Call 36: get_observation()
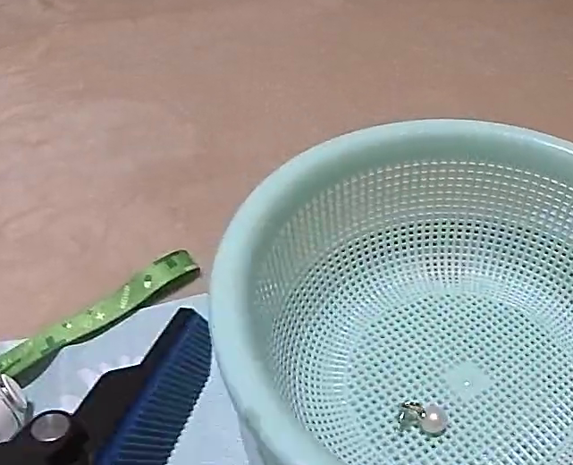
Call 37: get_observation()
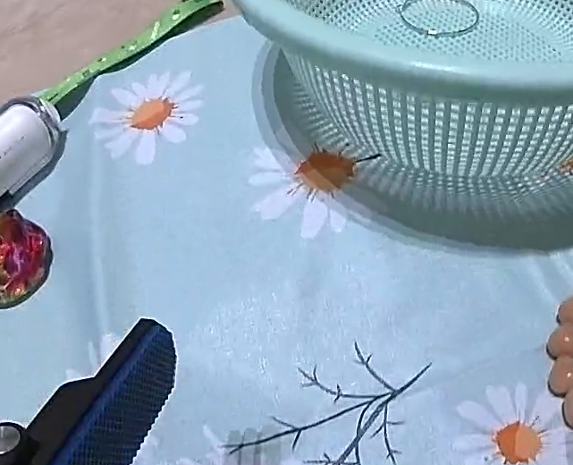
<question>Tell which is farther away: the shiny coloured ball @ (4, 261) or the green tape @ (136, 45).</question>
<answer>The green tape.</answer>
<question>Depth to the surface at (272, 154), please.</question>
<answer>23.5 centimetres.</answer>
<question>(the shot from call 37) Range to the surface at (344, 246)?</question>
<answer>20.5 centimetres.</answer>
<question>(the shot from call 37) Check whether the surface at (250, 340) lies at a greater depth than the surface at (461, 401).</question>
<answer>Yes.</answer>
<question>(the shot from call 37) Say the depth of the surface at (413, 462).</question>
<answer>15.8 centimetres.</answer>
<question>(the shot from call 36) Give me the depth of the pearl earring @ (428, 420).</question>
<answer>22.7 centimetres.</answer>
